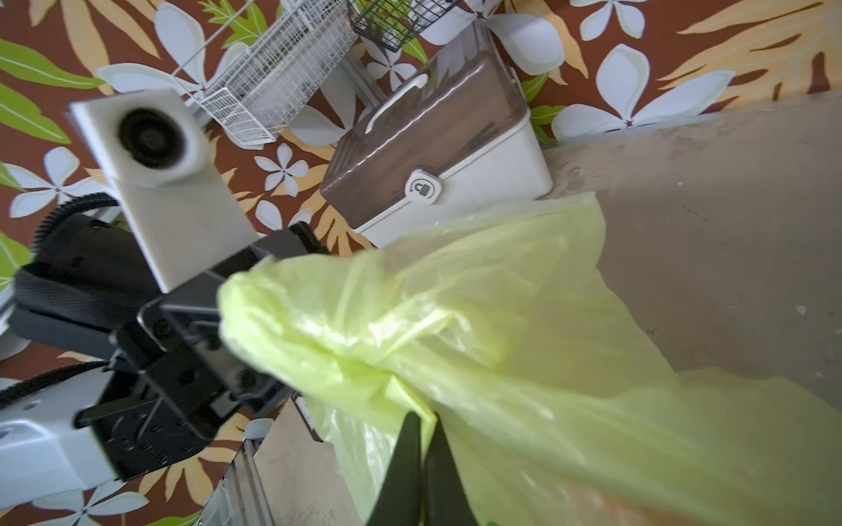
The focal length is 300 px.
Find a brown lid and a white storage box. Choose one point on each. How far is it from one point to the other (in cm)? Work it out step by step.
Brown lid: pixel (460, 103), depth ~ 36.2 cm
White storage box: pixel (442, 154), depth ~ 40.7 cm
Difference across the image ~ 4.7 cm
Depth difference = 40.7 - 36.2 = 4.5 cm
Distance = sqrt(difference across the image**2 + depth difference**2) = sqrt(4.7**2 + 4.5**2) = 6.5 cm
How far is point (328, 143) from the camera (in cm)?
65.9
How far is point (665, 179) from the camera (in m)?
0.360
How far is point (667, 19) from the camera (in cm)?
34.4
